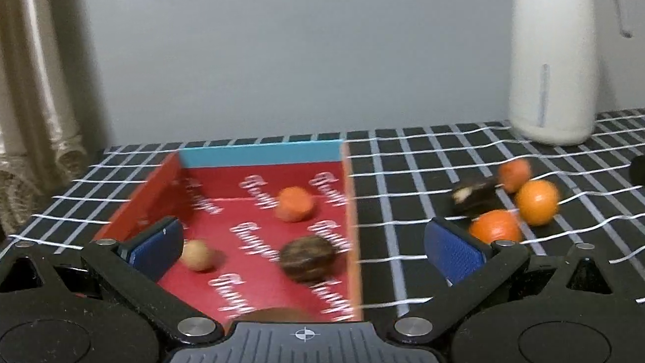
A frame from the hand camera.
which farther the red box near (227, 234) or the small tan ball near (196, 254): red box
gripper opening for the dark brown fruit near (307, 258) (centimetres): 4.0
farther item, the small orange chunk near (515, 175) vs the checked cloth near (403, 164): checked cloth
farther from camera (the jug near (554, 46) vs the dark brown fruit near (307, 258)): jug
